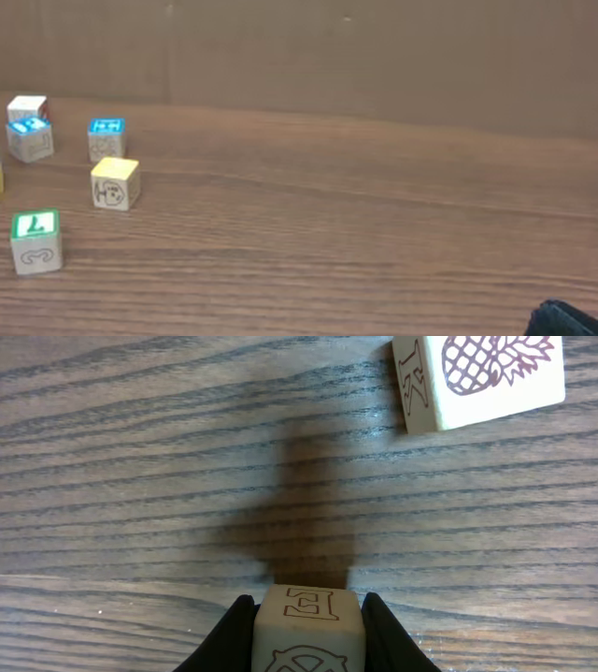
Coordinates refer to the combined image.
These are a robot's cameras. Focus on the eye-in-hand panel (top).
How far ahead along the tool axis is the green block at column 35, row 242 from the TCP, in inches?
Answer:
About 9.0 in.
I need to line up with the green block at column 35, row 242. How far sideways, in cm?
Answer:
Left 15.2 cm.
